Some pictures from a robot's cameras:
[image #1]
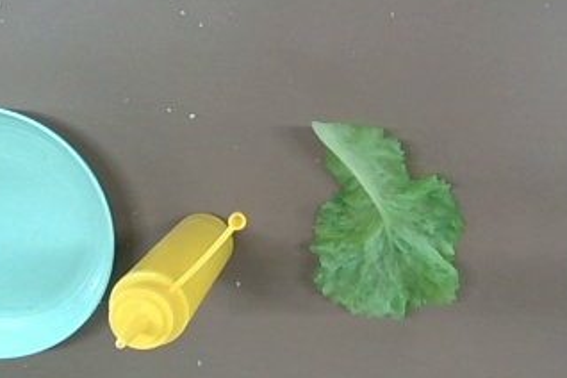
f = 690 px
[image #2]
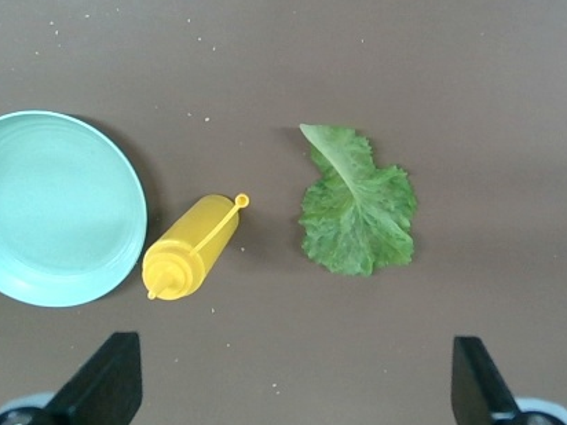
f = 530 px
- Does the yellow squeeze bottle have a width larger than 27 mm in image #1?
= Yep
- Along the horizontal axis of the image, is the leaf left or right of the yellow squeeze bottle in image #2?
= right
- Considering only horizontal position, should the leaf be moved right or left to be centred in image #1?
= left
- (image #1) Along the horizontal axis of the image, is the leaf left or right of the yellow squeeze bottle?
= right
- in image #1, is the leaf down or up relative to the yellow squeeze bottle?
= up
